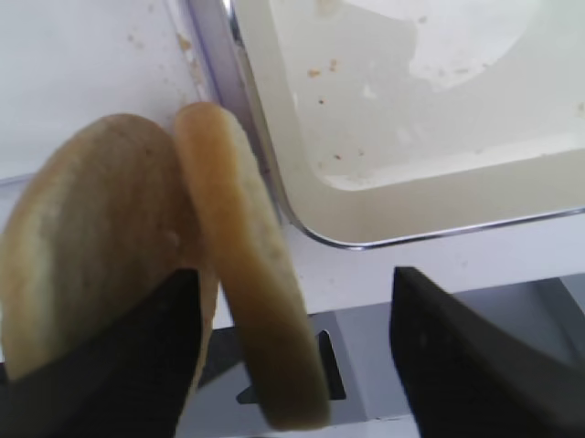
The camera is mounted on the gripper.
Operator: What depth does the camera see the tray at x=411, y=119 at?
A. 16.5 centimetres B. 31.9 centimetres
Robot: A
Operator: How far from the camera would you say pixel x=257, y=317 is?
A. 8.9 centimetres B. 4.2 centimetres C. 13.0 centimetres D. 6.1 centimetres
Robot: A
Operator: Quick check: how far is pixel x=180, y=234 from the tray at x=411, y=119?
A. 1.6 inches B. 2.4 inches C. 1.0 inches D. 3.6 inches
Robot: D
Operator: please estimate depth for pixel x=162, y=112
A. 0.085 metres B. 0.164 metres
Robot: B
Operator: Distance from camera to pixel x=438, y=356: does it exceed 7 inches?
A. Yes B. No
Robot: B
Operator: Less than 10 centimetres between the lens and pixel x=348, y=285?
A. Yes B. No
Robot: B
